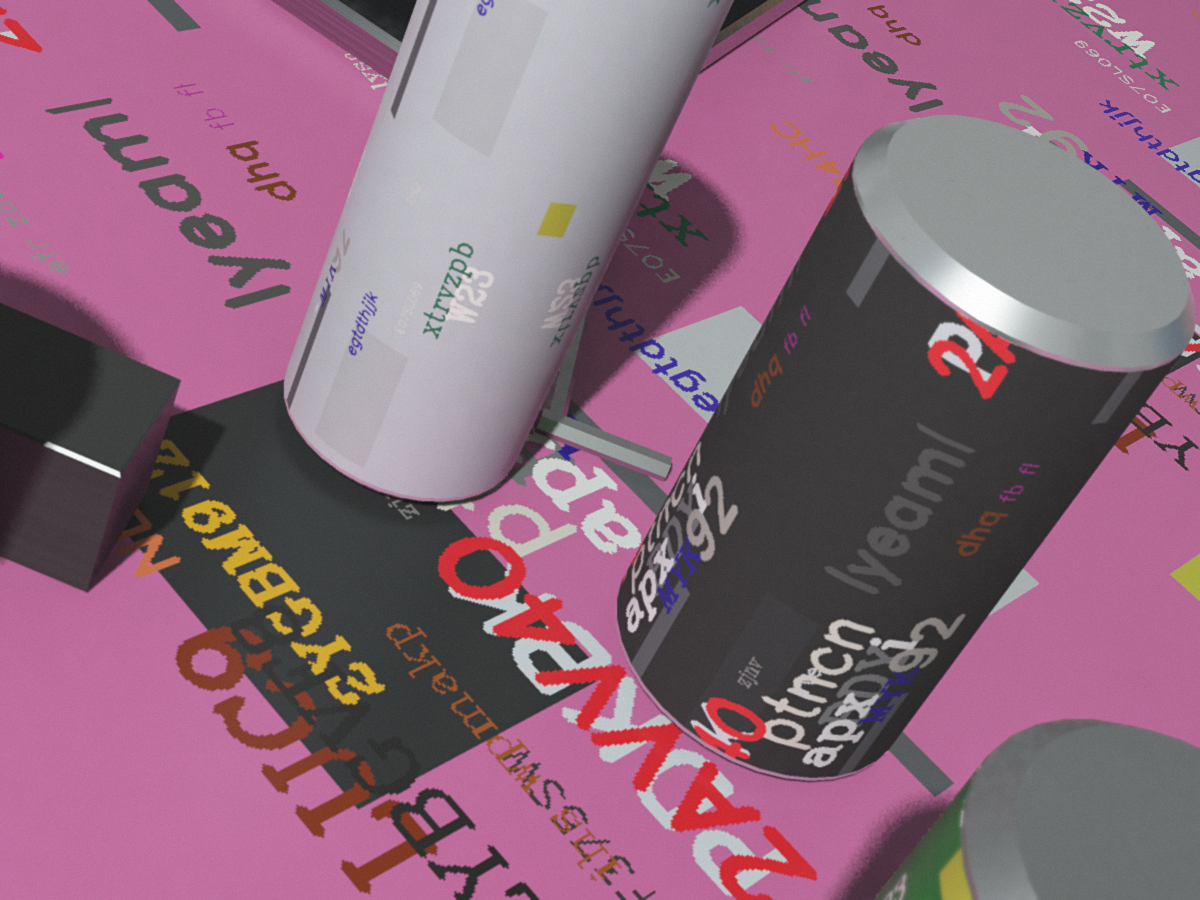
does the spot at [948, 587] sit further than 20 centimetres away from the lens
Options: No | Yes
Yes
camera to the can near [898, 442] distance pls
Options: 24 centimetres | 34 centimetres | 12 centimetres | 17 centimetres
34 centimetres
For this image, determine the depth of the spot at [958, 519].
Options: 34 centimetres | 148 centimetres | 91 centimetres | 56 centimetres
34 centimetres
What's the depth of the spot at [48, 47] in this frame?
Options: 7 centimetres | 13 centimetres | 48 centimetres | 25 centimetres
48 centimetres
